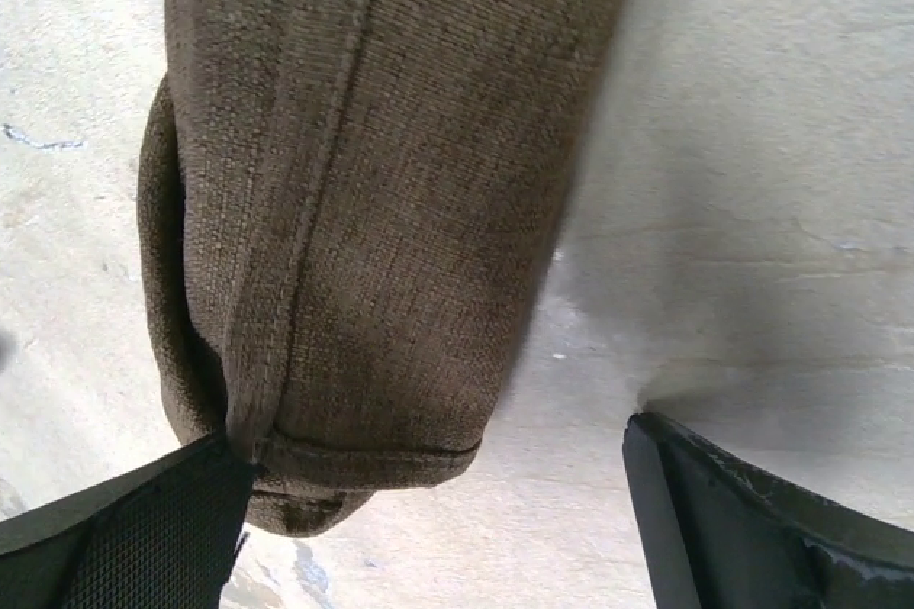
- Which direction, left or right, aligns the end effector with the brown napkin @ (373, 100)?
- Confirmed: left.
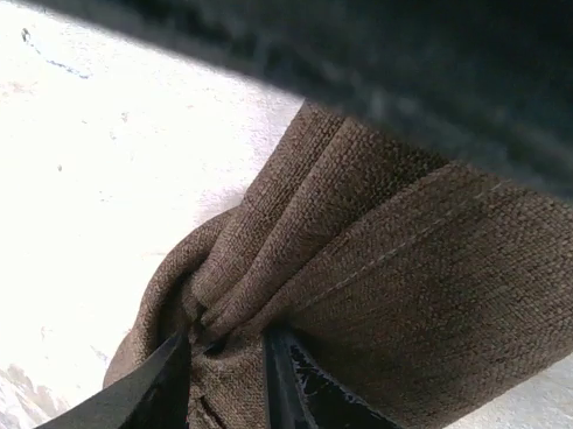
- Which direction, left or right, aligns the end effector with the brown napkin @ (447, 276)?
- Confirmed: right.
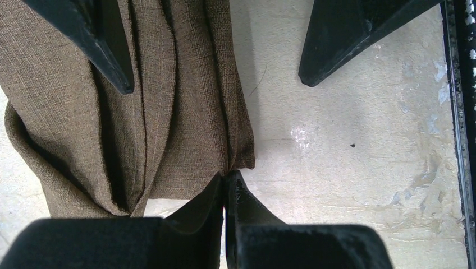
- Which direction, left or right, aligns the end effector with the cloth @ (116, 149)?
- Confirmed: left.
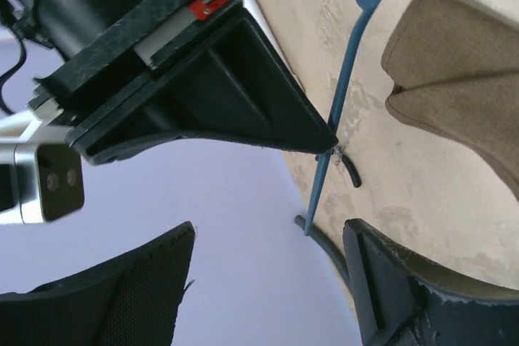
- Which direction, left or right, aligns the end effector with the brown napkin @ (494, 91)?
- Confirmed: right.
